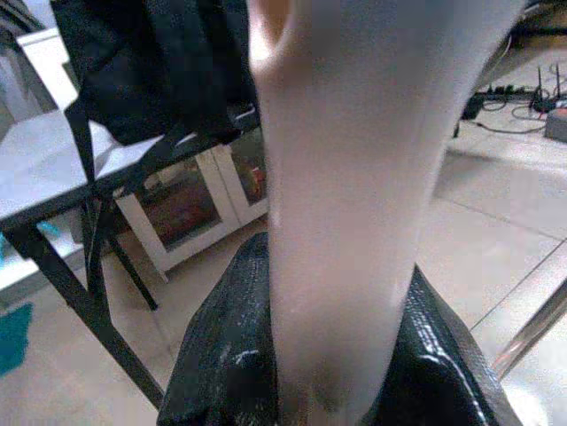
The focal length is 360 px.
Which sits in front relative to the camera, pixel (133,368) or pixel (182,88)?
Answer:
pixel (182,88)
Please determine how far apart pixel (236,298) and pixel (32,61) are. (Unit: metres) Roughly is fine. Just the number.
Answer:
1.15
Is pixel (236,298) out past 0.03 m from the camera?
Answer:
yep
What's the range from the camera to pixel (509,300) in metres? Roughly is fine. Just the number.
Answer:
0.91
